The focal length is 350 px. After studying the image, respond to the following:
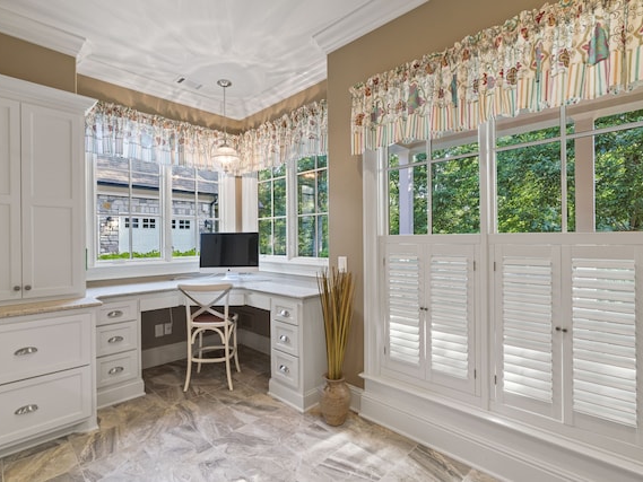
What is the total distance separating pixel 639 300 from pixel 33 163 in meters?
3.41

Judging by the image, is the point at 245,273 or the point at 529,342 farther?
the point at 245,273

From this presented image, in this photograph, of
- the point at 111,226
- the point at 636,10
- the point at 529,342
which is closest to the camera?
the point at 636,10

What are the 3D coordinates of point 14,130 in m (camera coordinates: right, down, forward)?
(-1.97, -0.71, 2.17)

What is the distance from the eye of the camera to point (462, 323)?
80.8 inches

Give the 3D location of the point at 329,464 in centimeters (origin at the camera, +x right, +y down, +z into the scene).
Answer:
(4, 125, 196)

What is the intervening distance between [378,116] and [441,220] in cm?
78

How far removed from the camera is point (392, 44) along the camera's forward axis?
2.32 metres

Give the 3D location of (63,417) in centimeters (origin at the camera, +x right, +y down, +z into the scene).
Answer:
(-162, 111, 215)

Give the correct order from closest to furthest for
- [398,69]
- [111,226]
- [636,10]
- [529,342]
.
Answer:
1. [636,10]
2. [529,342]
3. [398,69]
4. [111,226]

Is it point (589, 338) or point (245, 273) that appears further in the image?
point (245, 273)

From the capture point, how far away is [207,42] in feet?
8.67

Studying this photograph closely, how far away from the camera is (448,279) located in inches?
83.2

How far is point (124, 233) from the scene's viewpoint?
3.34 metres

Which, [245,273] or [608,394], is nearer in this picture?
[608,394]

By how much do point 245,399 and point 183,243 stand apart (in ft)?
6.05

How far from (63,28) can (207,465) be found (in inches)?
120

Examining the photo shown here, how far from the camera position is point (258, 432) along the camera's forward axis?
226 centimetres

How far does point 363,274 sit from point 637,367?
4.78 ft

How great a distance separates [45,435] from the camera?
2.12m

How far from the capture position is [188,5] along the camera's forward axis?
2.22 meters

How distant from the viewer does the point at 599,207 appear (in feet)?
5.59

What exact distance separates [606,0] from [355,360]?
2372mm
